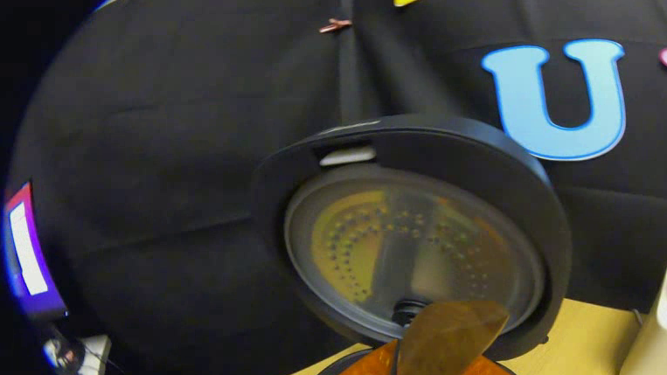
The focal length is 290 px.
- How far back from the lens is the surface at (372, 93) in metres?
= 0.801
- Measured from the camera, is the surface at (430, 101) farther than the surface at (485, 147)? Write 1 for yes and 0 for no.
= 1
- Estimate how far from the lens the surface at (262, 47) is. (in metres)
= 0.864
